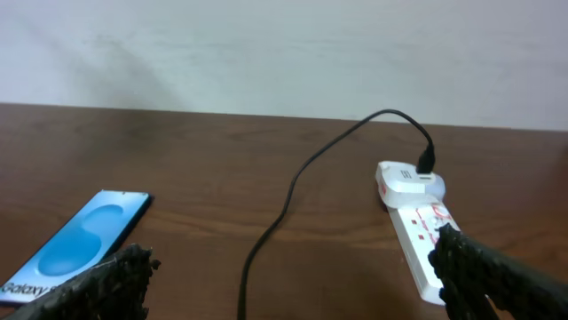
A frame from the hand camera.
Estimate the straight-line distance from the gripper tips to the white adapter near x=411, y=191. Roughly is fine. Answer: 28 cm
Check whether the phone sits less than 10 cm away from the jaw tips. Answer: no
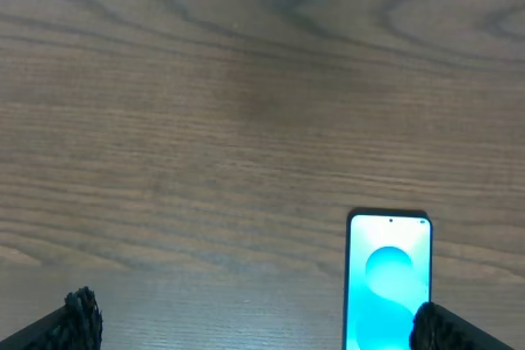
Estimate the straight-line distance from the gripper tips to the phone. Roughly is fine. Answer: 26 cm
